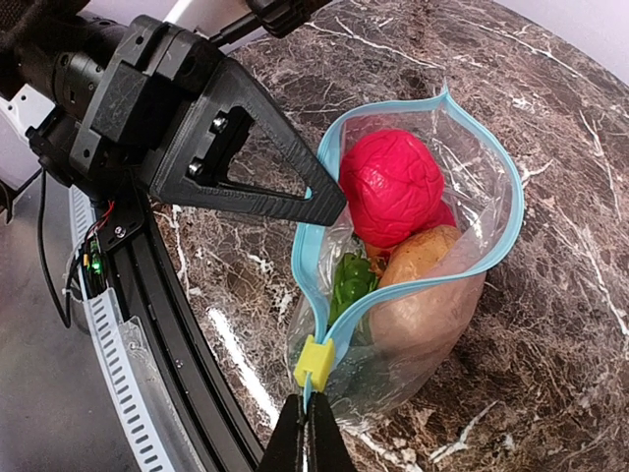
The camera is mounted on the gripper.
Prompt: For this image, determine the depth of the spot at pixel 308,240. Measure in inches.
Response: 5.9

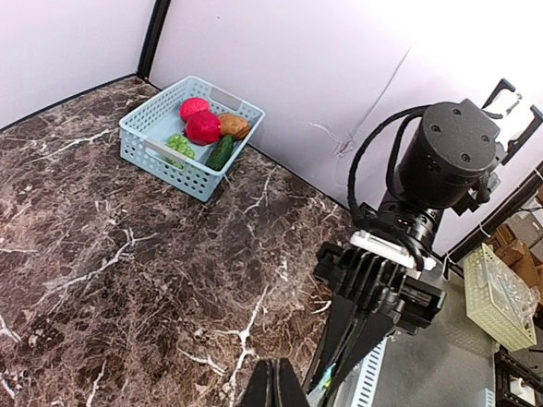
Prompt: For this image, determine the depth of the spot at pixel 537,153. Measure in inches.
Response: 21.1

